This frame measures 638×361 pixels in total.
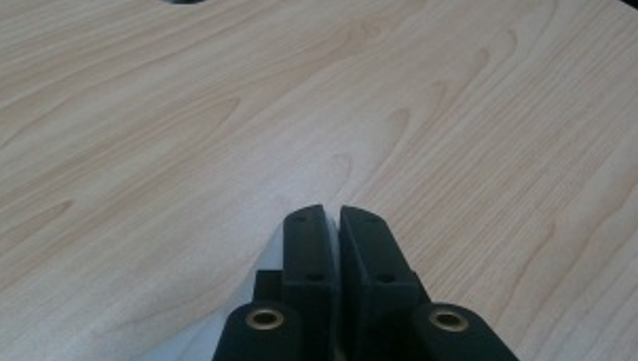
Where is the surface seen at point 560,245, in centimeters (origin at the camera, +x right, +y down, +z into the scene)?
(11.3, 3.1, 22.2)

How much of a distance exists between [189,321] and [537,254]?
159 millimetres

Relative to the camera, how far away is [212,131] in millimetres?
229

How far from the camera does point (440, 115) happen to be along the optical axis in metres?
0.261

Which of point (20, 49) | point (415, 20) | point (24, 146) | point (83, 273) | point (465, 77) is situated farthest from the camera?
point (415, 20)

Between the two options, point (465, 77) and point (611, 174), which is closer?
point (611, 174)

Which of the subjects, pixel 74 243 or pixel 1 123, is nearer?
pixel 74 243

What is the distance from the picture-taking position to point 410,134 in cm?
24.9

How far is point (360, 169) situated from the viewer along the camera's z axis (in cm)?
22.9

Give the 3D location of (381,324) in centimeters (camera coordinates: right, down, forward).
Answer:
(1.0, 2.4, 7.6)

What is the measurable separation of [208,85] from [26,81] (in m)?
0.093

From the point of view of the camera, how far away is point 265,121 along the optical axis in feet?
0.781

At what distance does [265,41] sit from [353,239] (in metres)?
0.210

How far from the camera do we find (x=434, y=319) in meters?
0.070

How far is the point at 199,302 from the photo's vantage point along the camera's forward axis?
177mm

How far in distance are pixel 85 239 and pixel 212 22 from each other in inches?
6.13

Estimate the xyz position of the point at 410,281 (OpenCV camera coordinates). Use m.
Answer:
(0.015, 0.017, 0.076)

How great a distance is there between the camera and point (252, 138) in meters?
0.230

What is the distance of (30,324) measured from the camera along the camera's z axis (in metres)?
0.161

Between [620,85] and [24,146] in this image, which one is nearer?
[24,146]

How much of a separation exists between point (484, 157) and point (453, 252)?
6.4 cm

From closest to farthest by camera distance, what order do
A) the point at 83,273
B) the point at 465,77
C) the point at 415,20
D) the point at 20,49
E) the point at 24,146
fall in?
1. the point at 83,273
2. the point at 24,146
3. the point at 20,49
4. the point at 465,77
5. the point at 415,20

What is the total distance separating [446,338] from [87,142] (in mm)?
199
